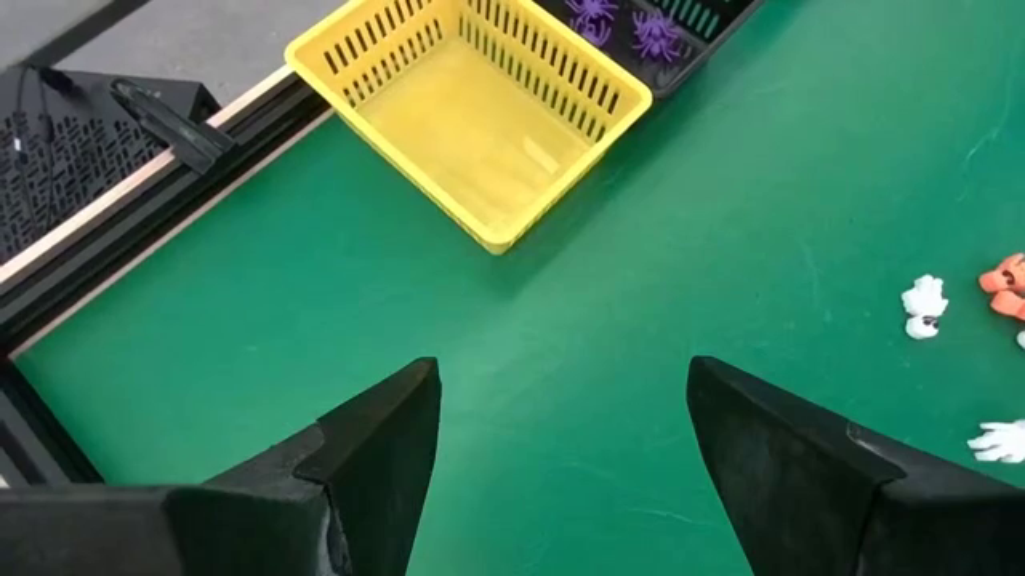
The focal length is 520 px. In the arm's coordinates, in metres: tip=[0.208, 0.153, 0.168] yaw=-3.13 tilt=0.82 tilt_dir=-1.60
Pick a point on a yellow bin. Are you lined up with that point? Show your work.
Yellow bin: at (470, 114)
Spot straight below the gripper: (525, 479)
Offset right in the picture ≈ -0.034 m
Offset up in the picture ≈ 0.198 m
Picture right, in the arm's axes = (cos(yaw), sin(yaw)) = (cos(-3.13), sin(-3.13)) = (-1.000, -0.012)
Picture up, in the arm's axes = (-sin(yaw), cos(yaw)) = (0.012, -1.000)
Move = offset right · picture right + offset up · picture up = -0.034 · (-1.000, -0.012) + 0.198 · (0.012, -1.000) = (0.036, -0.198) m
Goal = tip + move = (0.208, 0.153) + (0.036, -0.198) = (0.244, -0.045) m
Distance to move = √(0.036² + (-0.198)²) = 0.201 m
Lined up (within 0.02 m)? 0.201 ≥ 0.02, so no
